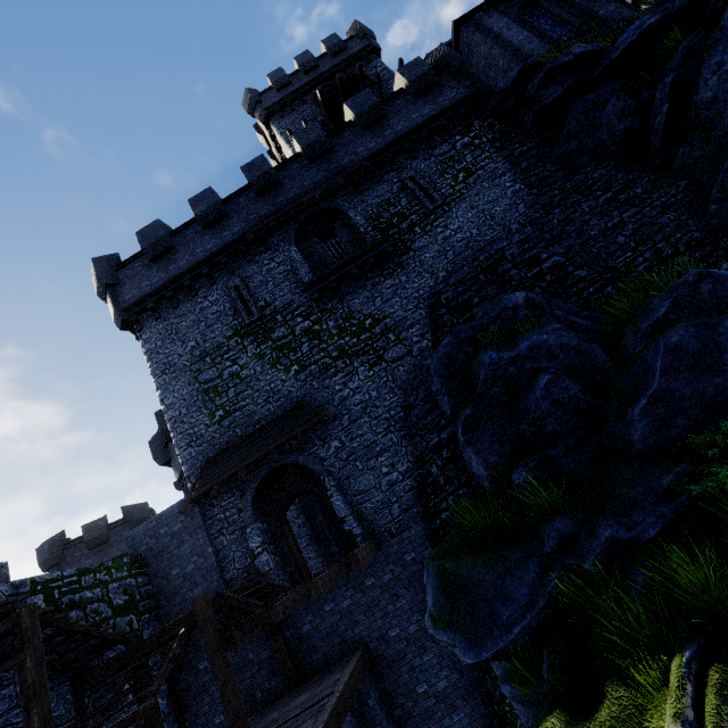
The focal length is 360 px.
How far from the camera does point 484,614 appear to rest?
654cm

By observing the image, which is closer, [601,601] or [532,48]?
[601,601]

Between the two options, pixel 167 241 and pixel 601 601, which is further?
pixel 167 241

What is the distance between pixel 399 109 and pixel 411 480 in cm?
1704

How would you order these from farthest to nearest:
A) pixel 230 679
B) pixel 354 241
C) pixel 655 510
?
pixel 354 241, pixel 230 679, pixel 655 510

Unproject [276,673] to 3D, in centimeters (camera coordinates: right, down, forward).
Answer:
(-267, 951, 1117)

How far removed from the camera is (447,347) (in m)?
11.1

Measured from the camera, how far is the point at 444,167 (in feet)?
53.7

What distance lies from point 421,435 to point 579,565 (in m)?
6.61

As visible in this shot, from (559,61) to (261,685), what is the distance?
25.0 m

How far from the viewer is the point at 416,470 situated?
1235 cm

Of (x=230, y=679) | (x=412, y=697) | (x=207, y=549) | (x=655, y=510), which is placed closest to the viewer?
(x=655, y=510)

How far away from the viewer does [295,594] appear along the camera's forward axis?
33.2ft

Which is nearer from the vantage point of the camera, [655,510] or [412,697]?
[655,510]

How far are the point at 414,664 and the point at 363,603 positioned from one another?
2.10 m

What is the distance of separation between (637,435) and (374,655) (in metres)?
9.59

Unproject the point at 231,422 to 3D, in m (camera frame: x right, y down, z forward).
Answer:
(-5.24, 2.31, 14.38)

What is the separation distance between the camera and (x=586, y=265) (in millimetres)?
12953

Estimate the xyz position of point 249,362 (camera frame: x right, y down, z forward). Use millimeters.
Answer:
(-4748, -71, 15117)

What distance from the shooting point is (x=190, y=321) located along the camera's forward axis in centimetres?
1644

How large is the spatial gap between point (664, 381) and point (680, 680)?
16.1ft

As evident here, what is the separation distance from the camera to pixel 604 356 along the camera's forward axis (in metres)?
8.84

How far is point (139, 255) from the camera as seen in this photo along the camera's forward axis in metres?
17.8
